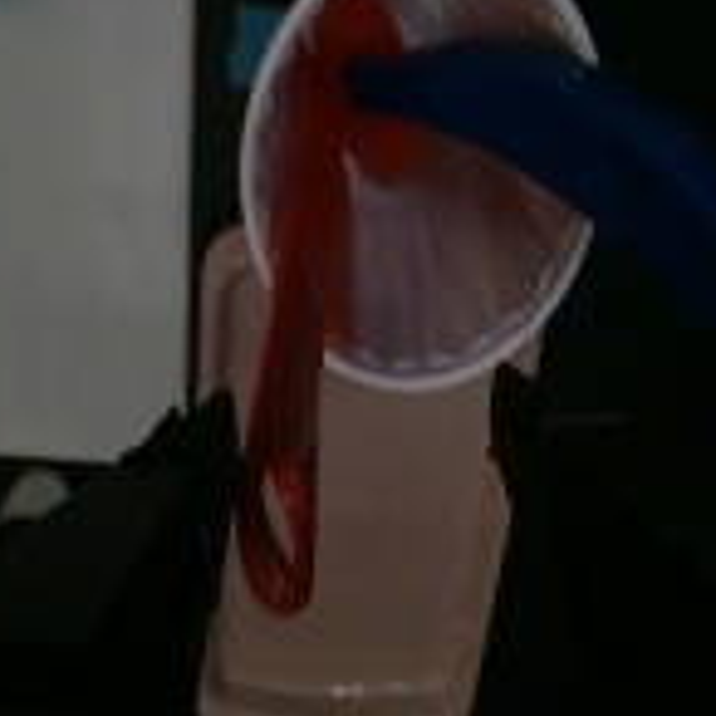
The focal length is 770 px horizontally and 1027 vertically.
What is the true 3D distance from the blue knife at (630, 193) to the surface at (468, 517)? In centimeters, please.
21.3 cm
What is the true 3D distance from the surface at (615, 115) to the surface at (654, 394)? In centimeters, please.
20.7 cm
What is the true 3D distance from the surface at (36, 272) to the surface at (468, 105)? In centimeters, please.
18.9 cm
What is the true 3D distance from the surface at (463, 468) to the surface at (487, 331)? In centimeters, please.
14.3 cm
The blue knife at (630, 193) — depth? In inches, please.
7.4 in
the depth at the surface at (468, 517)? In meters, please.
0.381 m
